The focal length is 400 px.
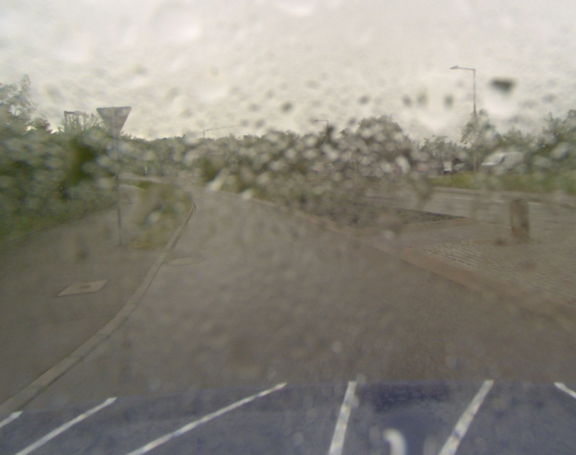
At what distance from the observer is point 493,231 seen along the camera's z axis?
9.57m

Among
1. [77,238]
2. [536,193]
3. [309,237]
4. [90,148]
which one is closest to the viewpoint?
[309,237]

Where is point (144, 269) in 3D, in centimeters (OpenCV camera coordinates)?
(-261, 74, 842)

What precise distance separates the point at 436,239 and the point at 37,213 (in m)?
14.8

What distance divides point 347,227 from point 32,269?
710cm

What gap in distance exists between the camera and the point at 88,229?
15.0 meters

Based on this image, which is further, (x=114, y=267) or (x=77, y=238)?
(x=77, y=238)

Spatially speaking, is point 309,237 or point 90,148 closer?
point 309,237

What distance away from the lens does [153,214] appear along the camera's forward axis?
1902 centimetres

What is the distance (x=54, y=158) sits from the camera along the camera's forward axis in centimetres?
2160

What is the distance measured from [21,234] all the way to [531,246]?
14.4 m

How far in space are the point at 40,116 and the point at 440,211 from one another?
18756mm

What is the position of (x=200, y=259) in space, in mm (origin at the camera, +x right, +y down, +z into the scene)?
(-1726, 633, 9148)

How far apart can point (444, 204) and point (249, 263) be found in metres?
12.7

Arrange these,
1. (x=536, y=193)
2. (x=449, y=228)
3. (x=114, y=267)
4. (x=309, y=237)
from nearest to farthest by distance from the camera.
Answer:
(x=114, y=267)
(x=449, y=228)
(x=309, y=237)
(x=536, y=193)

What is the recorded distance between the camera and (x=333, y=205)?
1708 centimetres

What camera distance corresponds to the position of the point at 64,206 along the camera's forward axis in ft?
64.0

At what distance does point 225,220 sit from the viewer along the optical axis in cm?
1667

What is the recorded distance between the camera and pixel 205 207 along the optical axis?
78.8 feet

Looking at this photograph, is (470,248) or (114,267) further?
(114,267)

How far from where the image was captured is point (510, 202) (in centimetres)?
1724

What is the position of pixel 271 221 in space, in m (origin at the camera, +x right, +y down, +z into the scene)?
(-0.42, -0.29, 15.50)

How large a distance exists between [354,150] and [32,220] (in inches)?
1369
